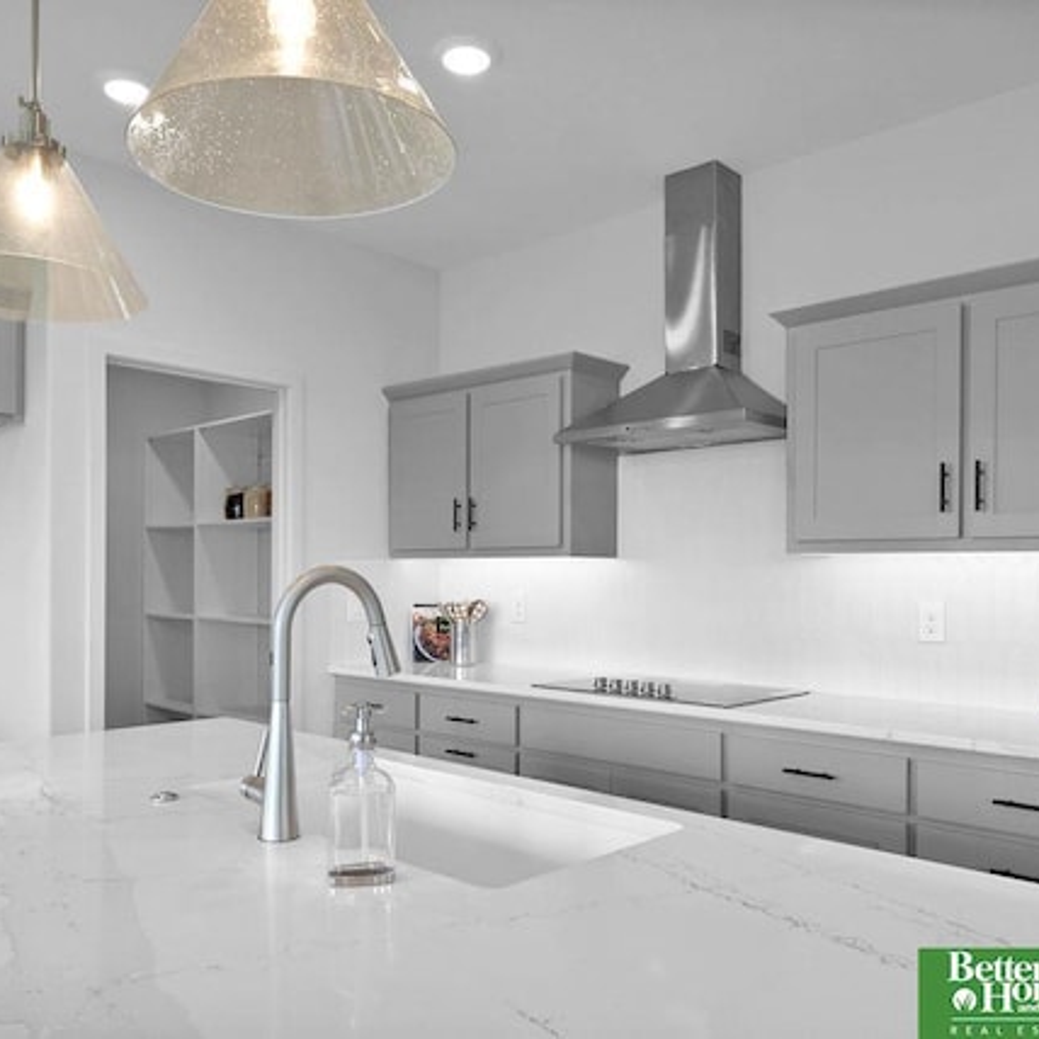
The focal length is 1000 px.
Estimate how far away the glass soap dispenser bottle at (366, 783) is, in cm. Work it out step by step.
Edges: (362, 703), (361, 886)
Physical span ≈ 23.3 cm
Span in the image = √((362 − 361)² + (886 − 703)²) = 183 px
Distance from the camera = focal length × physical span ÷ span in the image = 1000 × 23.3 ÷ 183 = 127.3 cm
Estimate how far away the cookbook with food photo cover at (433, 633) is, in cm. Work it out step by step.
Edges: (430, 603), (430, 663)
Physical span ≈ 26.2 cm
Span in the image = 663 − 603 = 60 px
Distance from the camera = focal length × physical span ÷ span in the image = 1000 × 26.2 ÷ 60 = 436.7 cm
